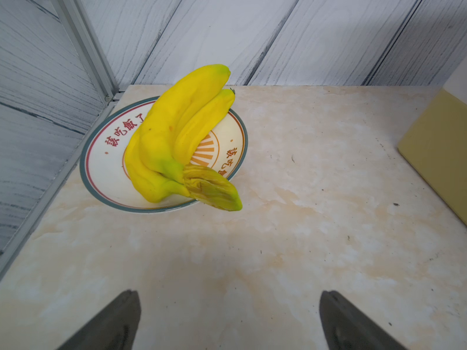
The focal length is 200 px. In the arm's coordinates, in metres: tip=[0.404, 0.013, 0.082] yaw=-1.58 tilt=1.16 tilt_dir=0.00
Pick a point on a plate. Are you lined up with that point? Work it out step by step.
Plate: pixel (221, 150)
Spot straight below the gripper: (224, 320)
Error right in the image ≈ -0.003 m
Error up in the image ≈ 0.170 m
Image right, in the arm's axes = (cos(yaw), sin(yaw)) = (cos(-1.58), sin(-1.58)) = (-0.009, -1.000)
Image up, in the arm's axes = (-sin(yaw), cos(yaw)) = (1.000, -0.009)
Move = error right × image right + error up × image up = -0.003 × (-0.009, -1.000) + 0.170 × (1.000, -0.009) = (0.170, 0.001) m
Goal = tip + move = (0.404, 0.013) + (0.170, 0.001) = (0.574, 0.014) m
Length of the move = √(0.170² + 0.001²) = 0.170 m
Lined up (within 0.02 m)? 0.170 ≥ 0.02, so no
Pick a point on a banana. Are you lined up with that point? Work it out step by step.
Banana: pixel (205, 119)
Spot straight below the gripper: (224, 320)
Error right in the image ≈ -0.022 m
Error up in the image ≈ 0.191 m
Image right, in the arm's axes = (cos(yaw), sin(yaw)) = (cos(-1.58), sin(-1.58)) = (-0.009, -1.000)
Image up, in the arm's axes = (-sin(yaw), cos(yaw)) = (1.000, -0.009)
Move = error right × image right + error up × image up = -0.022 × (-0.009, -1.000) + 0.191 × (1.000, -0.009) = (0.191, 0.020) m
Goal = tip + move = (0.404, 0.013) + (0.191, 0.020) = (0.595, 0.033) m
Length of the move = √(0.191² + 0.020²) = 0.192 m
Lined up (within 0.02 m)? 0.192 ≥ 0.02, so no
